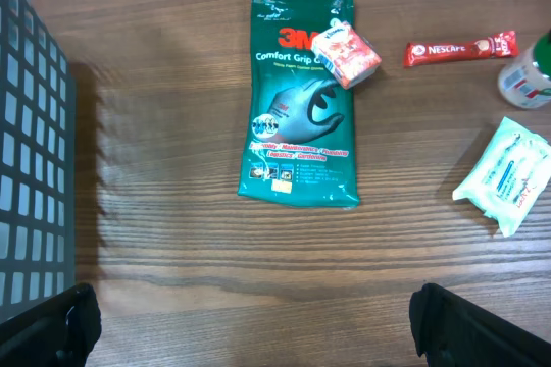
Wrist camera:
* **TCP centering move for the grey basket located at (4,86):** 20.6 cm left, 2.7 cm up
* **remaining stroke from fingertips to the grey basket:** 20.1 cm
